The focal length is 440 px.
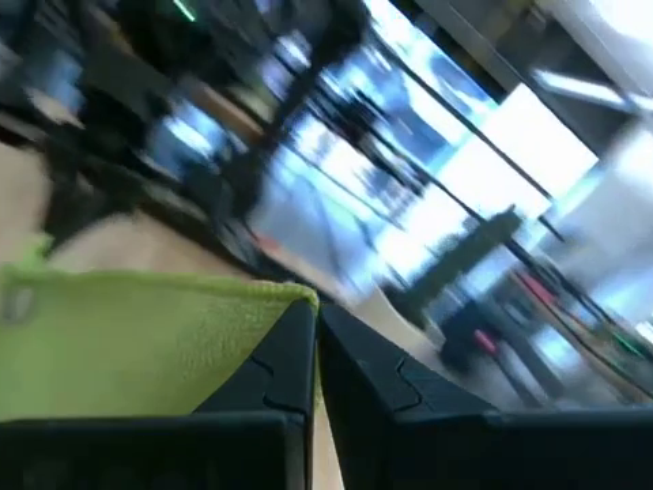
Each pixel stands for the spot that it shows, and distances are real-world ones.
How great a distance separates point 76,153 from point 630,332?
4456mm

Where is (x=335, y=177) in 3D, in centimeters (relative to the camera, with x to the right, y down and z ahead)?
(6.9, -61.1, 405.9)

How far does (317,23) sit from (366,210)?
3.712 meters

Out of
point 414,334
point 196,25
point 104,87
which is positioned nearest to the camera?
point 104,87

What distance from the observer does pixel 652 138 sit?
13.500 ft

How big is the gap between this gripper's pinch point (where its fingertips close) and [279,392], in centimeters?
4.8

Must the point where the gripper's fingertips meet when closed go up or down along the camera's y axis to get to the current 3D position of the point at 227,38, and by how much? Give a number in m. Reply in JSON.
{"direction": "up", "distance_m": 0.187}

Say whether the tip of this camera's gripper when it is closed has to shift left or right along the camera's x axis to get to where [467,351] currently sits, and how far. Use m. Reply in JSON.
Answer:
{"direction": "right", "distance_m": 1.160}

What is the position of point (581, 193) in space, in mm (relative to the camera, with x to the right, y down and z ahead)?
(2321, -468, 4280)

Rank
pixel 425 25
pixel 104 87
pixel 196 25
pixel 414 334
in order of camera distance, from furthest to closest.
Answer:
1. pixel 425 25
2. pixel 414 334
3. pixel 196 25
4. pixel 104 87

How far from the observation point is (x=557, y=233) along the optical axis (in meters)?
4.337

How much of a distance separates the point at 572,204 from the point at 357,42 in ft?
14.256

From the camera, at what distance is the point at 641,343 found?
3.757m

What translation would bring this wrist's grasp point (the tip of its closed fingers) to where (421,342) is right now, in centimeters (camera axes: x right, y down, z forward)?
(13.8, 12.5, 56.1)

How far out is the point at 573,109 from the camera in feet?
13.718

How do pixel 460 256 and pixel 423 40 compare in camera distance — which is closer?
pixel 460 256

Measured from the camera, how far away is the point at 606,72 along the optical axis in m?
4.018

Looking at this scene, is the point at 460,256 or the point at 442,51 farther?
the point at 442,51

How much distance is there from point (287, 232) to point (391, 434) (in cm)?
342.8

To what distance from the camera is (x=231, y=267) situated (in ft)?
2.391

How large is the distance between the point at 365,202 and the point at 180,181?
12.695 feet

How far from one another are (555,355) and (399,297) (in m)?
3.419

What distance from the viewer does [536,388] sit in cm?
345.7

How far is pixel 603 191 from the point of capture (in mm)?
4236

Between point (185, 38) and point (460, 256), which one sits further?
point (460, 256)

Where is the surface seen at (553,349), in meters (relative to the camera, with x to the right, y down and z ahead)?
(1.759, 0.814, 3.631)

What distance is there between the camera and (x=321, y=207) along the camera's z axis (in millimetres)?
4054
